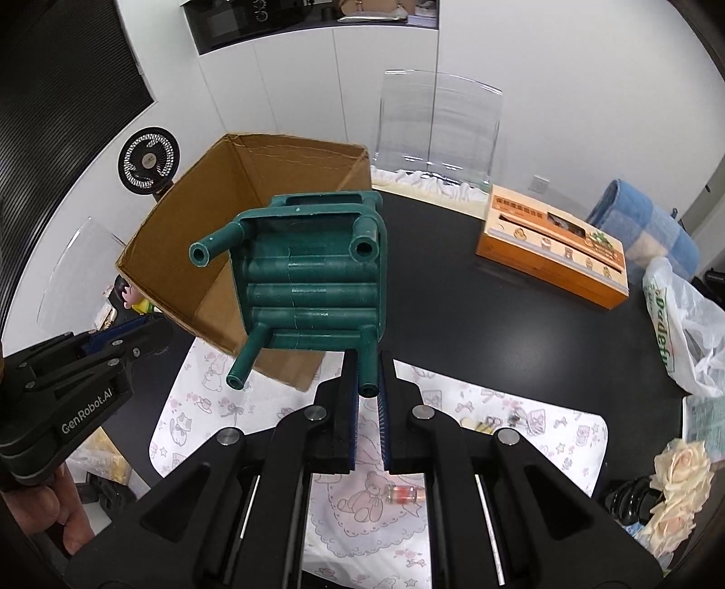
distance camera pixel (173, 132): 110.8 cm.
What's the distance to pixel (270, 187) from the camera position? 50.0 cm.
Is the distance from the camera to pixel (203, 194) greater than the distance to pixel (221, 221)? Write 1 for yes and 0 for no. 0
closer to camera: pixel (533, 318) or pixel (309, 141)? Pixel (309, 141).
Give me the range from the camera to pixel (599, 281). 38.6 cm.
